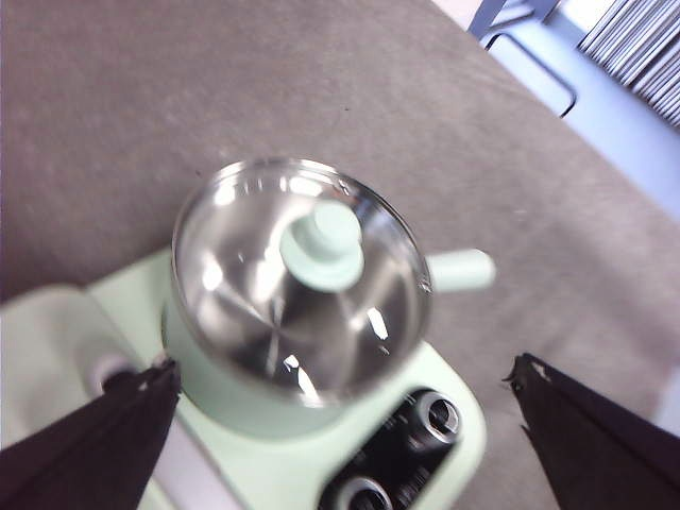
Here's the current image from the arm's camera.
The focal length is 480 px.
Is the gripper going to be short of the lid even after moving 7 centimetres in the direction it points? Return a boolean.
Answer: true
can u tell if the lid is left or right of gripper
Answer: left
